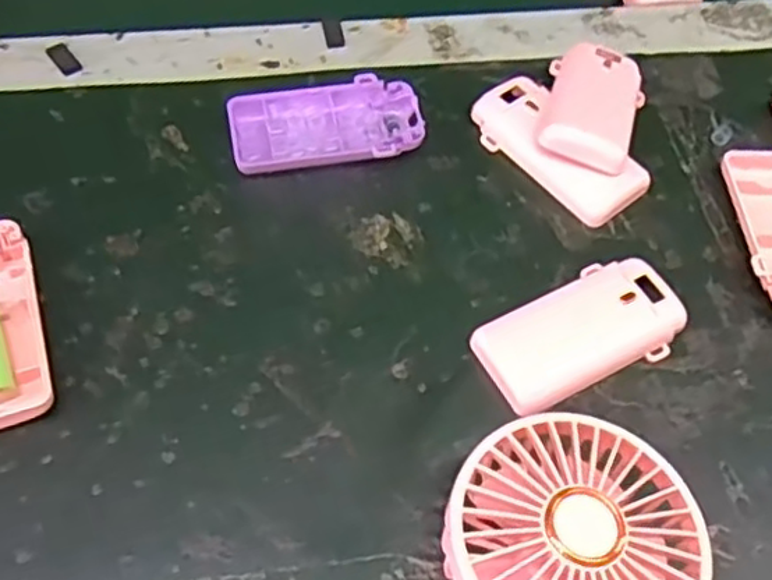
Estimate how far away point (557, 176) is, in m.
0.41
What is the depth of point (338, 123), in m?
0.41
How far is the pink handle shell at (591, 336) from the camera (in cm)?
35.6
